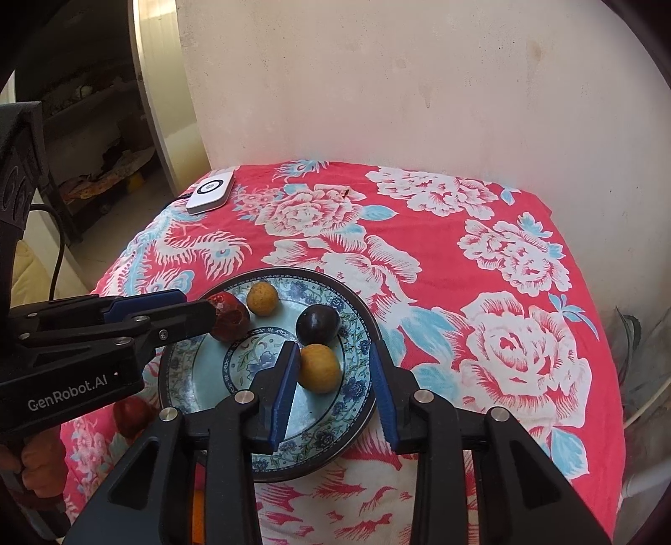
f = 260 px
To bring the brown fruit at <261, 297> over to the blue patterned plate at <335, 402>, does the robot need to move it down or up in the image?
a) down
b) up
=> a
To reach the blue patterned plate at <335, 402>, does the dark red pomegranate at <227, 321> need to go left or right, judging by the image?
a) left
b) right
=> b
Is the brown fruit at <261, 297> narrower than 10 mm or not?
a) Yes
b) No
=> b
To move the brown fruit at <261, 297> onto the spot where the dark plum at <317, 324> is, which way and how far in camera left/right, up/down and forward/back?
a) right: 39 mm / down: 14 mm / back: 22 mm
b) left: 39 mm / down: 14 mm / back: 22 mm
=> a
